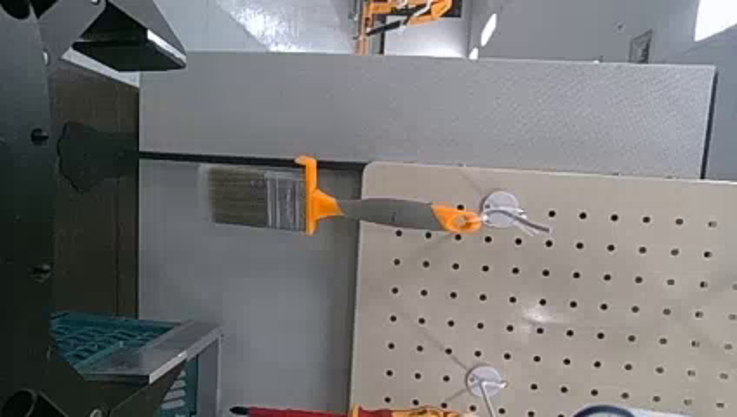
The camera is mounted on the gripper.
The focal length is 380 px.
I want to know how far the surface at [372, 65] is from the camera. Report lengths in cm. -> 39.3
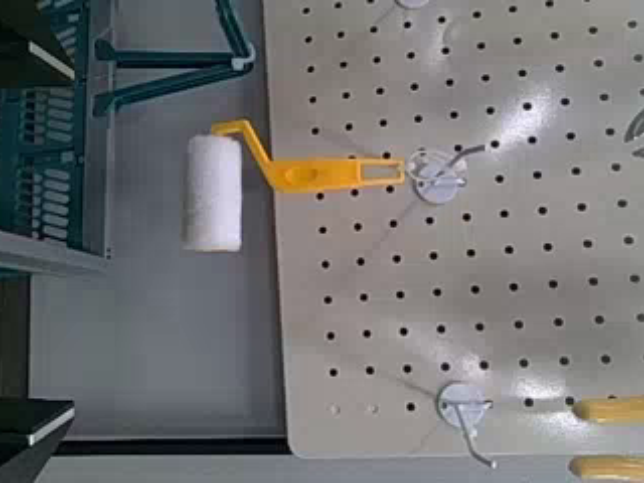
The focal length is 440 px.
I want to know how far the surface at [604, 325] is from the camera. Report lengths in cm. -> 34.3
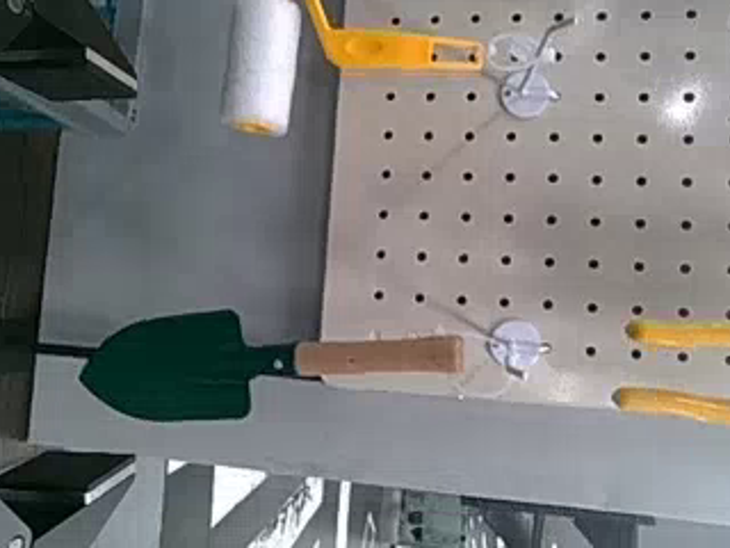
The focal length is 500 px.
I want to know how far the surface at [637, 391] is from the camera. Report lengths in cm. -> 24.2
